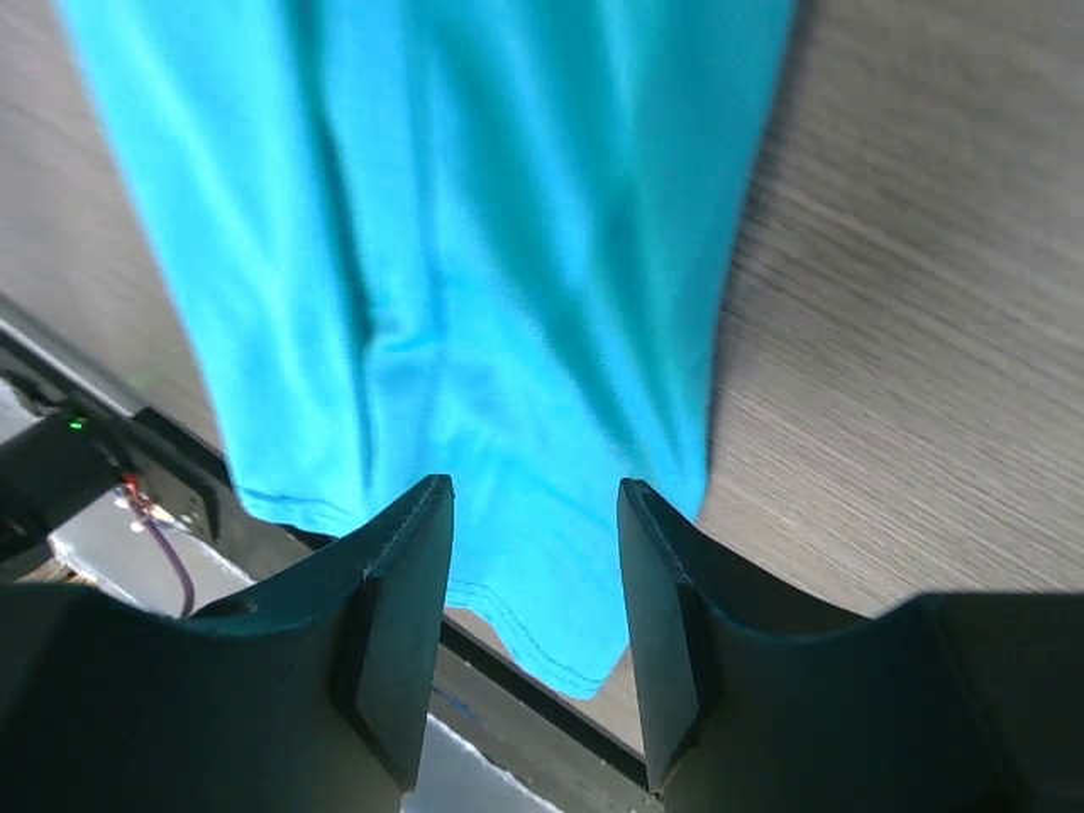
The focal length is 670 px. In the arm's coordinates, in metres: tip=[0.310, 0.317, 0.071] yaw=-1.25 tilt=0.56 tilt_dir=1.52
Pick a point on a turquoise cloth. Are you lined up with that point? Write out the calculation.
Turquoise cloth: pixel (442, 224)
Spot straight below the gripper: (618, 381)
Offset right in the picture ≈ -0.050 m
Offset up in the picture ≈ 0.037 m
Picture right, in the arm's axes = (cos(yaw), sin(yaw)) = (cos(-1.25), sin(-1.25)) = (0.315, -0.949)
Picture up, in the arm's axes = (-sin(yaw), cos(yaw)) = (0.949, 0.315)
Move = offset right · picture right + offset up · picture up = -0.050 · (0.315, -0.949) + 0.037 · (0.949, 0.315) = (0.019, 0.059) m
Target = tip + move = (0.310, 0.317) + (0.019, 0.059) = (0.329, 0.376) m
Length of the move = √(0.019² + 0.059²) = 0.062 m
Lined up (within 0.02 m)? 0.062 ≥ 0.02, so no
